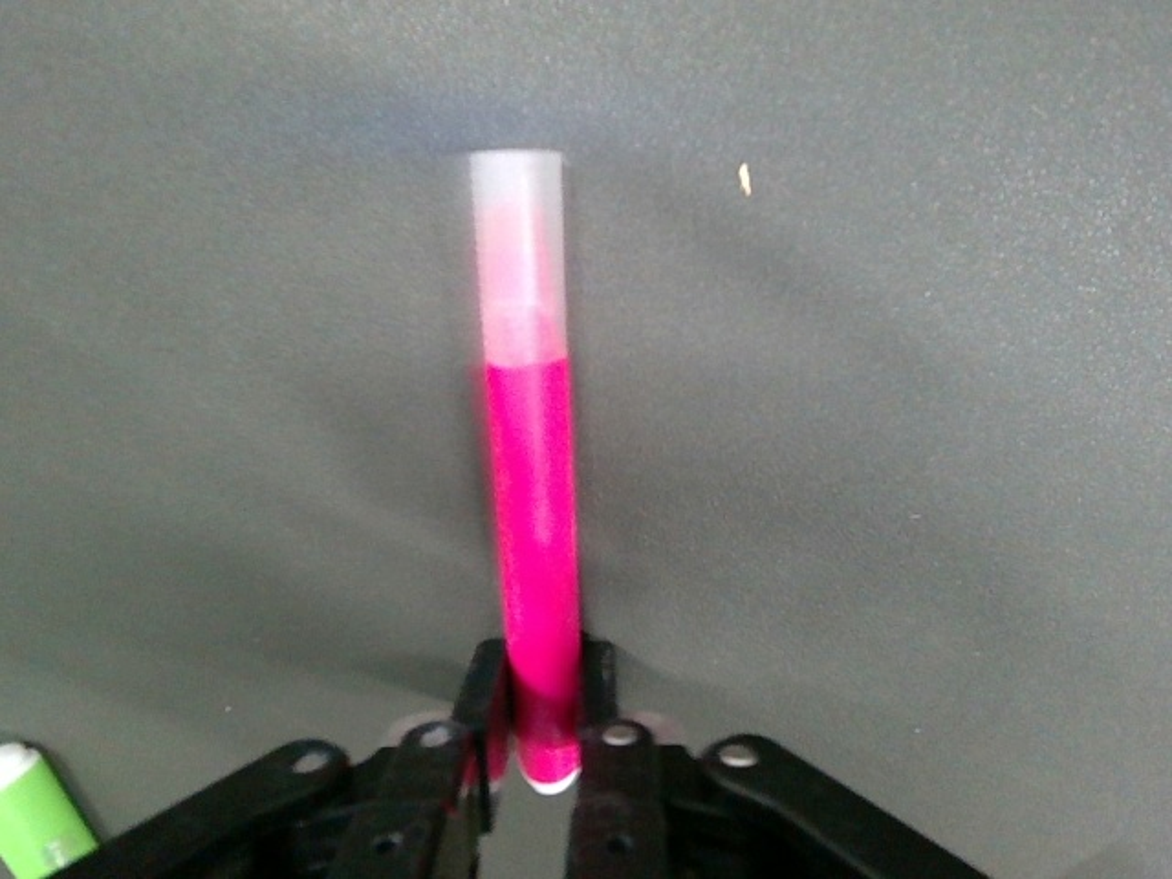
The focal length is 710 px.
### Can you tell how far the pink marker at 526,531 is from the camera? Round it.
The pink marker at 526,531 sits about 14 centimetres away.

